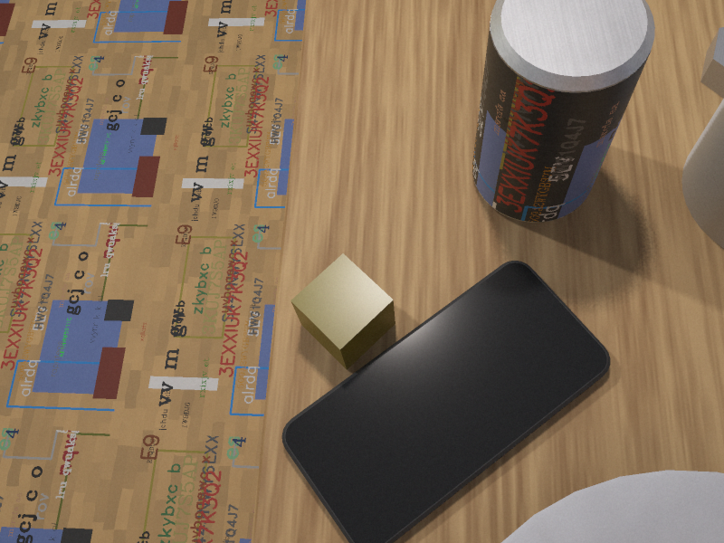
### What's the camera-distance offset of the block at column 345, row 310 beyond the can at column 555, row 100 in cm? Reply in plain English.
Roughly 5.3 cm.

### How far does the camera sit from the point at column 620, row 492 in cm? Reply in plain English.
Around 32.7 cm.

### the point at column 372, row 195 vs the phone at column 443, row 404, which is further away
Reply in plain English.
the point at column 372, row 195

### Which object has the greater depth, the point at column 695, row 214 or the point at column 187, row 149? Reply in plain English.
The point at column 187, row 149 is further away.

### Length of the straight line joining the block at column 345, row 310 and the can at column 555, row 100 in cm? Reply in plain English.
I get 13.3 cm.

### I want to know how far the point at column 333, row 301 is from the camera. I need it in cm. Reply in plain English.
About 35.3 cm.

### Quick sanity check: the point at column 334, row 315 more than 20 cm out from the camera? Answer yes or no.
Yes.

